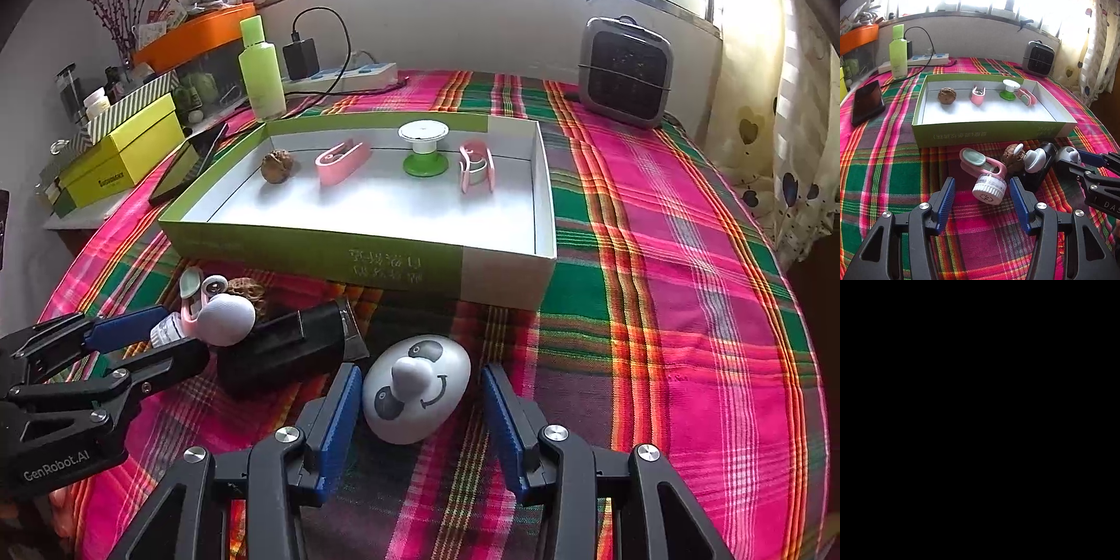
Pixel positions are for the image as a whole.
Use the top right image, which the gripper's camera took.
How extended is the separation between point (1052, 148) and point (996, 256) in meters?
0.13

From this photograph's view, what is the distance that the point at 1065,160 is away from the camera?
0.450ft

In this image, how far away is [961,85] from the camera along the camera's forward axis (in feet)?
0.80

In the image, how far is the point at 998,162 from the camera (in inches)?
4.91

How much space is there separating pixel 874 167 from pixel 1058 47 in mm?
924

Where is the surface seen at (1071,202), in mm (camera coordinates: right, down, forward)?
(111, 74, 121)

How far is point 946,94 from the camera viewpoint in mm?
196

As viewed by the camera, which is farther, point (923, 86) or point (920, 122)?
point (923, 86)

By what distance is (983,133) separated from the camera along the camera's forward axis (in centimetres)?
14.9

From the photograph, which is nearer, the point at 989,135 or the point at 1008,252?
the point at 1008,252

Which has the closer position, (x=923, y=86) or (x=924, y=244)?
(x=924, y=244)

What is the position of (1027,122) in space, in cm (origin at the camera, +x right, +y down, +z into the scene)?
(5.6, -2.1, 15.1)

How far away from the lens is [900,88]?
242mm

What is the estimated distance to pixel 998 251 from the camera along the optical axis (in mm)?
84

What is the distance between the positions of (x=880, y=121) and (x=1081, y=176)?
283 mm

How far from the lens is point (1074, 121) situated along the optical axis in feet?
0.59

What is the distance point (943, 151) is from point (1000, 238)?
110 mm
